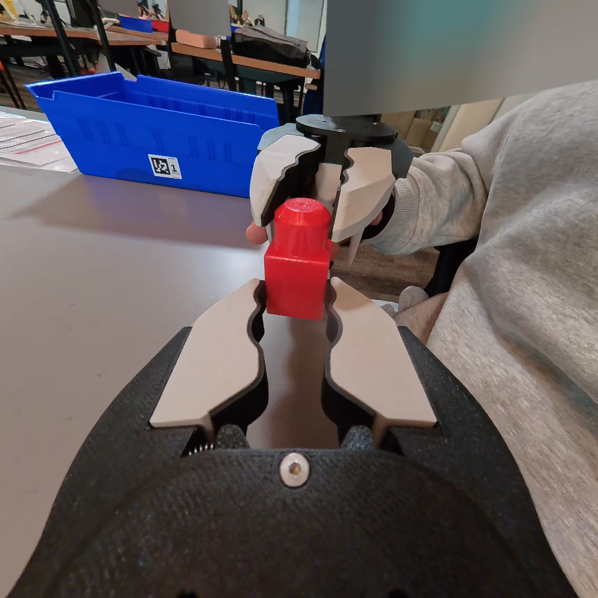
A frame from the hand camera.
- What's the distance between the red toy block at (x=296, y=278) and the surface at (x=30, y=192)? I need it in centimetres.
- 41.9 centimetres
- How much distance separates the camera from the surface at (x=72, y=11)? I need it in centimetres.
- 281.5 centimetres
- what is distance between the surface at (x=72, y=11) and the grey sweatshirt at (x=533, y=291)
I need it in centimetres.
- 496.3 centimetres
